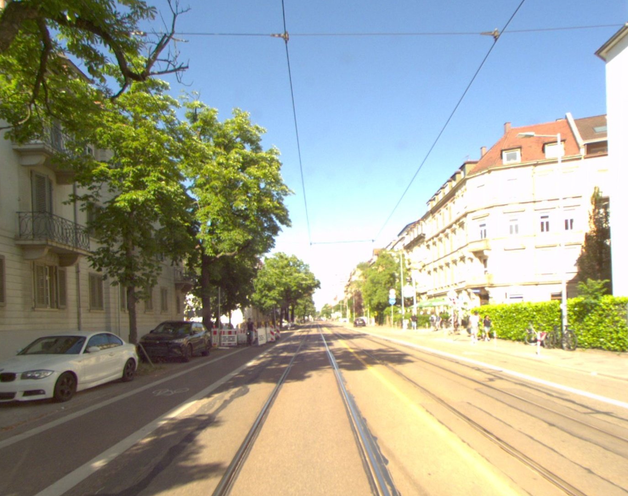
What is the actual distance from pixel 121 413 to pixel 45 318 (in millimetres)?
10321

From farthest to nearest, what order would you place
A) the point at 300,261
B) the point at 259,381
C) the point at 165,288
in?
the point at 300,261 > the point at 165,288 > the point at 259,381

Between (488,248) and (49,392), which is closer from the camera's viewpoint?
(49,392)

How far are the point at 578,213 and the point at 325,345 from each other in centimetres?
2877

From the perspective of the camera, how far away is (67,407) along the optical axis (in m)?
8.07

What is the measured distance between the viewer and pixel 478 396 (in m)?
7.49

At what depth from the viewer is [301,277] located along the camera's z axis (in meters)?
63.4

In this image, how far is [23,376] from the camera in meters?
7.62

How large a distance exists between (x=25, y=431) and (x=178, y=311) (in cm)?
2451

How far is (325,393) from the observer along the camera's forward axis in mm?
8701

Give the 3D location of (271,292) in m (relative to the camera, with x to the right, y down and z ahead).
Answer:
(-4.62, 5.12, 46.43)

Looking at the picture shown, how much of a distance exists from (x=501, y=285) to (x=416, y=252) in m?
27.5

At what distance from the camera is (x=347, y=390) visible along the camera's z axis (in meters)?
8.83

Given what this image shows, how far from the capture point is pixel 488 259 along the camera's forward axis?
41160 millimetres

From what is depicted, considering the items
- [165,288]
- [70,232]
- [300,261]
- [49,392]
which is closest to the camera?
[49,392]

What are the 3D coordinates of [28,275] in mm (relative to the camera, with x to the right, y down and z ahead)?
(-10051, 1029, 14966)

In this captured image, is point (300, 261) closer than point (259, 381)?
No

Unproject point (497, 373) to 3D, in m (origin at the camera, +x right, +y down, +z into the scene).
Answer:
(4.80, 3.26, 10.30)

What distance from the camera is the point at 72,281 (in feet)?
57.7

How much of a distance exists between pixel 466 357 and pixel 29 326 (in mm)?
15480

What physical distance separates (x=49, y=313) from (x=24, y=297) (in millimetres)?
1366

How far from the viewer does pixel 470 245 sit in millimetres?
41915

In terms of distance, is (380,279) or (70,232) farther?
(380,279)
